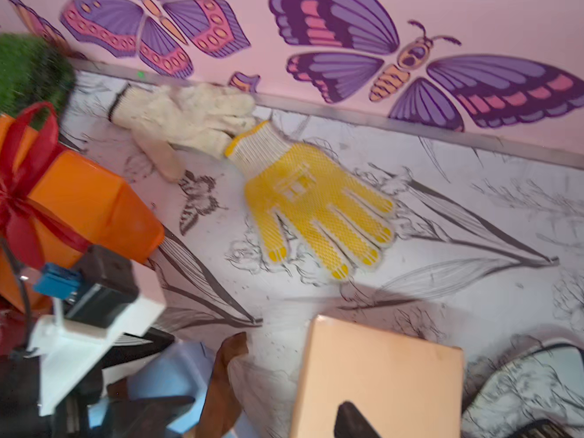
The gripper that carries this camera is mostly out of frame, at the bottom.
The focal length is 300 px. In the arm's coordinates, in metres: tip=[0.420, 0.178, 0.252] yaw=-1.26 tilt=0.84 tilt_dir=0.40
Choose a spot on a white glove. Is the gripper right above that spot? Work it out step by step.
White glove: at (192, 120)
Where the gripper would land: (271, 392)
Error right in the image ≈ -0.104 m
Error up in the image ≈ 0.329 m
Image right, in the arm's axes = (cos(yaw), sin(yaw)) = (cos(-1.26), sin(-1.26)) = (0.306, -0.952)
Image up, in the arm's axes = (-sin(yaw), cos(yaw)) = (0.952, 0.306)
Move = error right × image right + error up × image up = -0.104 × (0.306, -0.952) + 0.329 × (0.952, 0.306) = (0.281, 0.200) m
New position = tip + move = (0.420, 0.178) + (0.281, 0.200) = (0.701, 0.378) m
Distance to move = √(0.281² + 0.200²) = 0.345 m
Lined up (within 0.02 m)? 0.345 ≥ 0.02, so no
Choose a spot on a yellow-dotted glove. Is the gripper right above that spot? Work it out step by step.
Yellow-dotted glove: at (301, 188)
Where the gripper would land: (271, 392)
Error right in the image ≈ 0.042 m
Error up in the image ≈ 0.222 m
Image right, in the arm's axes = (cos(yaw), sin(yaw)) = (cos(-1.26), sin(-1.26)) = (0.306, -0.952)
Image up, in the arm's axes = (-sin(yaw), cos(yaw)) = (0.952, 0.306)
Move = error right × image right + error up × image up = 0.042 × (0.306, -0.952) + 0.222 × (0.952, 0.306) = (0.224, 0.028) m
New position = tip + move = (0.420, 0.178) + (0.224, 0.028) = (0.644, 0.206) m
Distance to move = √(0.224² + 0.028²) = 0.226 m
Lined up (within 0.02 m)? 0.226 ≥ 0.02, so no
